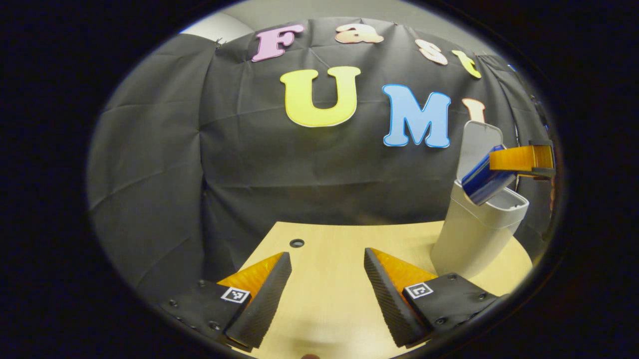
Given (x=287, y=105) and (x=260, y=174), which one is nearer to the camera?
(x=287, y=105)

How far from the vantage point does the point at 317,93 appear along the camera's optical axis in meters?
0.608

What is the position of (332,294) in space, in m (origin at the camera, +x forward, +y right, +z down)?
(0.340, 0.031, 0.349)

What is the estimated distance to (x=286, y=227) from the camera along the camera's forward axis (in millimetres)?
700

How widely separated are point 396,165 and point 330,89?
0.494m

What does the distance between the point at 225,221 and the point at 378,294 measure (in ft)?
3.313

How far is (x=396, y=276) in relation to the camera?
0.084 meters

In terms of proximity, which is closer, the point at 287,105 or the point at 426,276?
the point at 426,276

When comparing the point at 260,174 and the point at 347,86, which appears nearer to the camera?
the point at 347,86

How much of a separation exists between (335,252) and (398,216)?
39.7 cm

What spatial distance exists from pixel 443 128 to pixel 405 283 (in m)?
0.836

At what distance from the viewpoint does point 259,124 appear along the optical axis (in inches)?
26.37

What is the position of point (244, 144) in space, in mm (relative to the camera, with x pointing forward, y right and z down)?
(704, -379, -223)

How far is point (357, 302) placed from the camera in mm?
305

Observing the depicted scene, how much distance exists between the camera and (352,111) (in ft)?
2.018

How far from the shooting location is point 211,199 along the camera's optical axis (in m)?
0.816

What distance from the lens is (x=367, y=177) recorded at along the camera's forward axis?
0.689 metres
